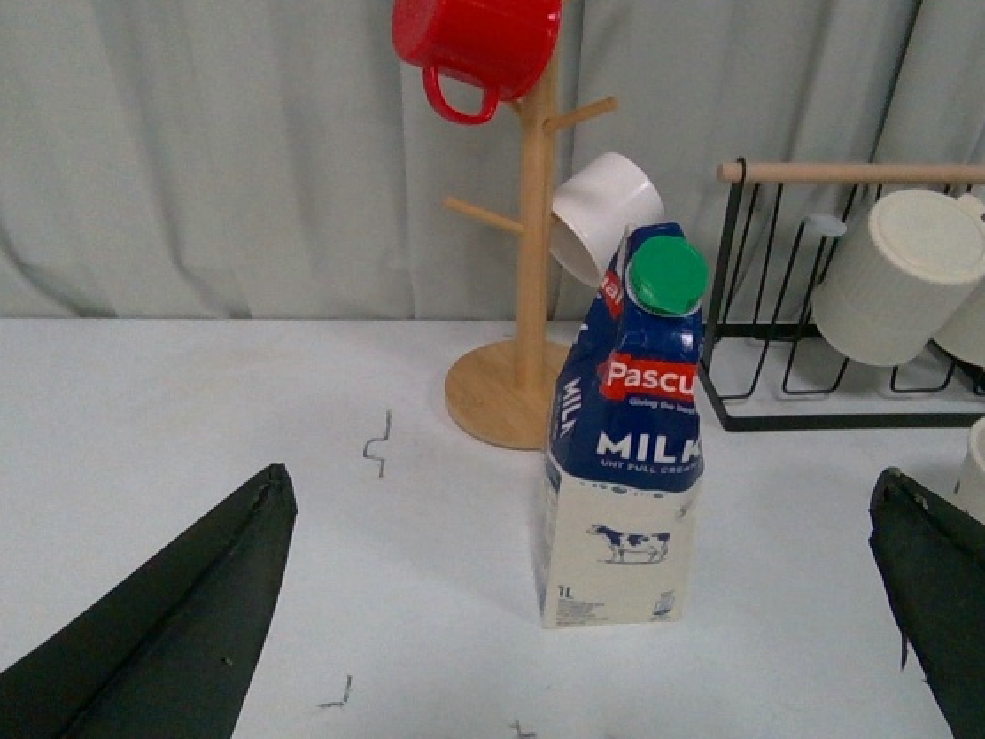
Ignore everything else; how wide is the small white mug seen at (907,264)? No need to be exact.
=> 8 cm
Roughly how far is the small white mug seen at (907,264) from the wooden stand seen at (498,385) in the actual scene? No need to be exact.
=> 28 cm
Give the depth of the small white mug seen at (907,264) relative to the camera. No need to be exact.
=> 42 cm
